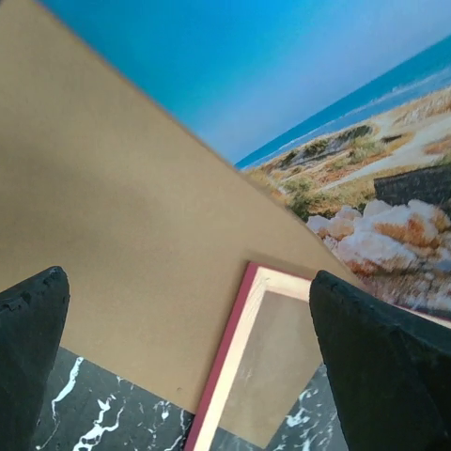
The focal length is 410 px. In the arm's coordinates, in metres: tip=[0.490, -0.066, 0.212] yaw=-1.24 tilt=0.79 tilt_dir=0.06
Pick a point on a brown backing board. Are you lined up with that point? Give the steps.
Brown backing board: at (45, 173)
Going straight down, the gripper lands at: (129, 222)
Gap right in the picture ≈ -0.064 m
Gap up in the picture ≈ 0.040 m
Picture right, in the arm's axes = (cos(yaw), sin(yaw)) = (cos(-1.24), sin(-1.24)) = (0.325, -0.946)
Picture up, in the arm's axes = (-sin(yaw), cos(yaw)) = (0.946, 0.325)
Move = gap right * picture right + gap up * picture up = -0.064 * (0.325, -0.946) + 0.040 * (0.946, 0.325) = (0.017, 0.074) m
Target = tip + move = (0.490, -0.066) + (0.017, 0.074) = (0.507, 0.008) m
Length of the move = sqrt(0.017^2 + 0.074^2) = 0.076 m
Lined up (within 0.02 m)? 0.076 >= 0.02, so no
